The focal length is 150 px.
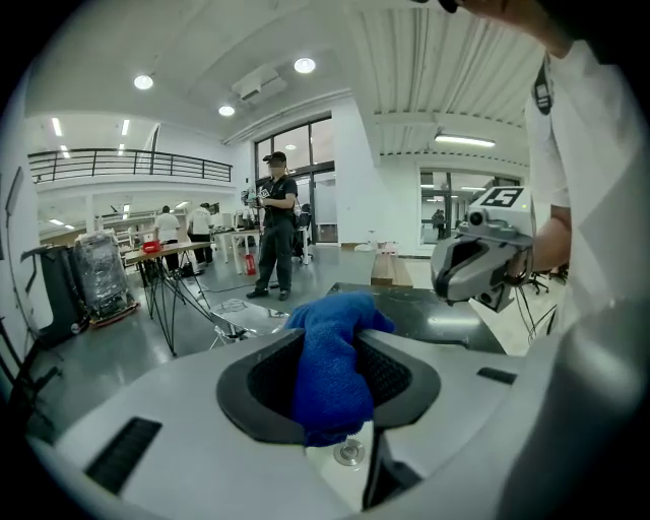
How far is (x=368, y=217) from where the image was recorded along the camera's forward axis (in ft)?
13.216

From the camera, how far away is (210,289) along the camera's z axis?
6.065ft

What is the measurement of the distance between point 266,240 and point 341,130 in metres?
4.057

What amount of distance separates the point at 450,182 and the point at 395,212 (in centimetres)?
176.7

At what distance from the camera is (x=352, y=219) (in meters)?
4.184

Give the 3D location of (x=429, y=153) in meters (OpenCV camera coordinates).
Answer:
(2.701, -2.609, 3.058)

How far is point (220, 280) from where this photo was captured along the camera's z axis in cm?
218.9

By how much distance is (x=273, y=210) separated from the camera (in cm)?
148.2

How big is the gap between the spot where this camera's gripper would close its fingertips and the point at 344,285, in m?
0.514

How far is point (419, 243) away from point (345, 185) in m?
2.567

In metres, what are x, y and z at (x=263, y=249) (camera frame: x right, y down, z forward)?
(-0.669, -0.063, 1.628)

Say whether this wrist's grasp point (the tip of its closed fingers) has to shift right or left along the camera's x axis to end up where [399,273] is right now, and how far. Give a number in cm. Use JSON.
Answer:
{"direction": "right", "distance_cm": 127.0}

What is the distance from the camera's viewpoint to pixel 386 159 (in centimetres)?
348.1

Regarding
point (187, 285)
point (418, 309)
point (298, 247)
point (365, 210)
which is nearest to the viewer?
point (418, 309)

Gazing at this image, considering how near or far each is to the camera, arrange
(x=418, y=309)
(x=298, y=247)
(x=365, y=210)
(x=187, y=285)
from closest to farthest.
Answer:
(x=418, y=309)
(x=187, y=285)
(x=298, y=247)
(x=365, y=210)

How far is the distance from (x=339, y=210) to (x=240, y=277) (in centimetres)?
311.8

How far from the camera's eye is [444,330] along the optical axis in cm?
30.6

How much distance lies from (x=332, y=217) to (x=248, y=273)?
3.114 meters

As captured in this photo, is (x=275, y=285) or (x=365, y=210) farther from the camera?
(x=365, y=210)

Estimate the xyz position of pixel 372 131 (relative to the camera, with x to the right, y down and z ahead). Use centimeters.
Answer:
(78.8, -202.7, 204.8)

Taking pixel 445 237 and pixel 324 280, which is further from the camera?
pixel 445 237

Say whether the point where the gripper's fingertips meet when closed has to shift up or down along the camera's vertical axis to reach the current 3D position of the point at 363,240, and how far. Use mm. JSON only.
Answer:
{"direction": "up", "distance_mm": 472}

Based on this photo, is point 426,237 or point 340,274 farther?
point 426,237

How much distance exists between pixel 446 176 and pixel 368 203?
90.53 inches

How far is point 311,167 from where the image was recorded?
174.01 inches

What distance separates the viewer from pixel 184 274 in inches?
91.89

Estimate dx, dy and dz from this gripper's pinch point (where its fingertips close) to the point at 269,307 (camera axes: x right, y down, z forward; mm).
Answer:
(-576, 492, 1393)
